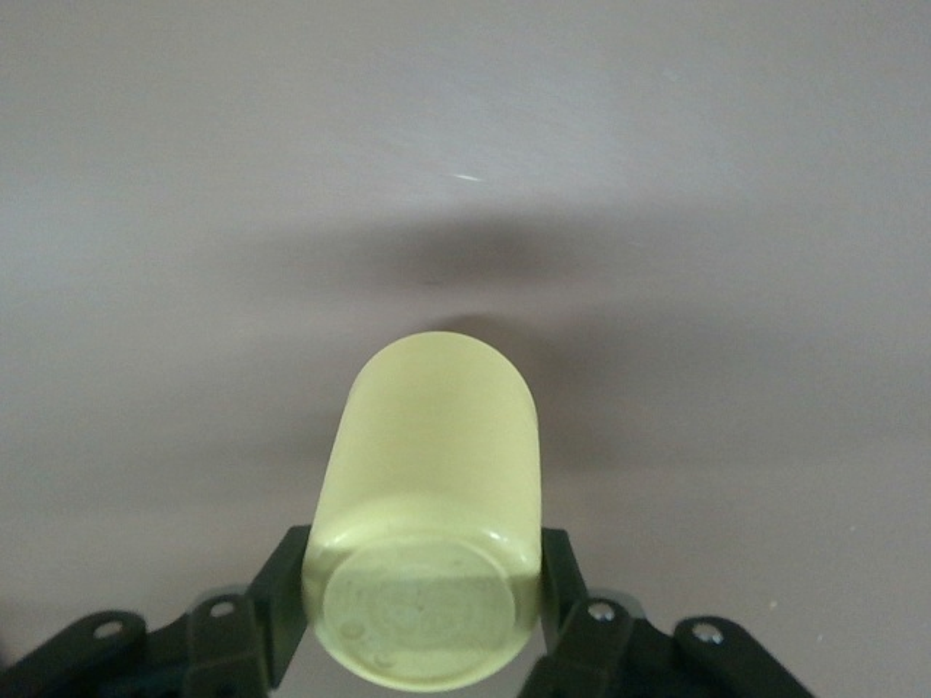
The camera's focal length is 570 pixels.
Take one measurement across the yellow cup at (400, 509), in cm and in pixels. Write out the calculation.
Actual span: about 5.4 cm
Opposite edges: (318, 505), (540, 517)
Span in pixels = sqrt((540 - 318)^2 + (517 - 505)^2) = 222 px
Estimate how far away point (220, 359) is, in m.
0.275
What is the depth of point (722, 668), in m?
0.095
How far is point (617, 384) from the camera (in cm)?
26.7
